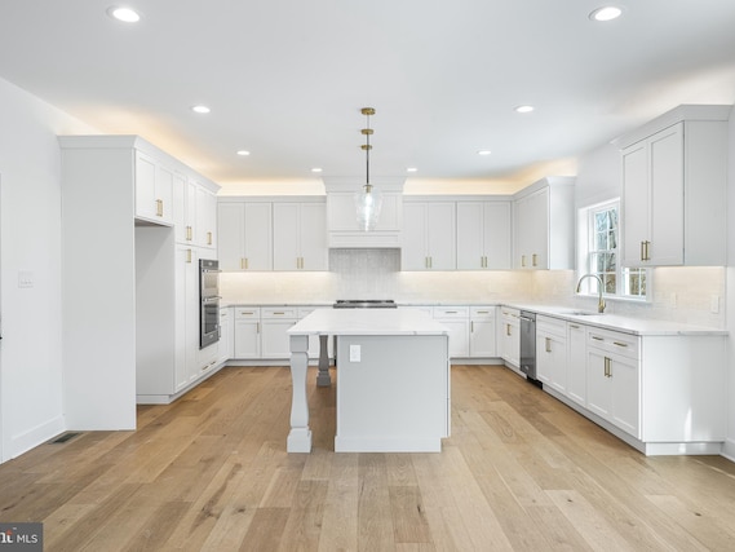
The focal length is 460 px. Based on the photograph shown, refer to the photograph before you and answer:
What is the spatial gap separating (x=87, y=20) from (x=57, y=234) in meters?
1.95

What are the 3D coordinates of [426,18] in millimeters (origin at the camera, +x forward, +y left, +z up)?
(2463, -320, 1384)

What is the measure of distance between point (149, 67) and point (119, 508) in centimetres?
273

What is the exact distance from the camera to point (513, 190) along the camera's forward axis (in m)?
7.14

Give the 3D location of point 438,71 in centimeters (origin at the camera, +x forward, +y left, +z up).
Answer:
(311, -48, 139)

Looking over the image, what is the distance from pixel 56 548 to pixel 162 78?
2874 millimetres

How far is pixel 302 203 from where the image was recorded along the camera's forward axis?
667cm

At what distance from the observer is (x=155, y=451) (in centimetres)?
338

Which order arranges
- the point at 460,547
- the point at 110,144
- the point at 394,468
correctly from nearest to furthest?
the point at 460,547 < the point at 394,468 < the point at 110,144

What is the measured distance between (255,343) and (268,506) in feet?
13.2

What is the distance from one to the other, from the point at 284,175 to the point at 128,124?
239 centimetres

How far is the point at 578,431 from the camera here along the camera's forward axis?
12.5 ft

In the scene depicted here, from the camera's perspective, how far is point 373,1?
230 cm

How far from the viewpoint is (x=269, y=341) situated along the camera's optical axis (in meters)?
6.44

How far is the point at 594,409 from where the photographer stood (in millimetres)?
3878

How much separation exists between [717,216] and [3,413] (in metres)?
5.22

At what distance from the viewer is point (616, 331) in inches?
139

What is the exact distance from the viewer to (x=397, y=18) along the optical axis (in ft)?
8.07

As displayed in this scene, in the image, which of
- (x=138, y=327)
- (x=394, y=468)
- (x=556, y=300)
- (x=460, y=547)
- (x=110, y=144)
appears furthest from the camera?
(x=556, y=300)

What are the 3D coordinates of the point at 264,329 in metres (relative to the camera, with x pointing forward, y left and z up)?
(6.44, 1.46, -0.75)

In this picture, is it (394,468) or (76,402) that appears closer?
(394,468)

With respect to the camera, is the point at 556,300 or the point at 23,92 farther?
the point at 556,300

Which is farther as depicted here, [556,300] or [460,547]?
[556,300]
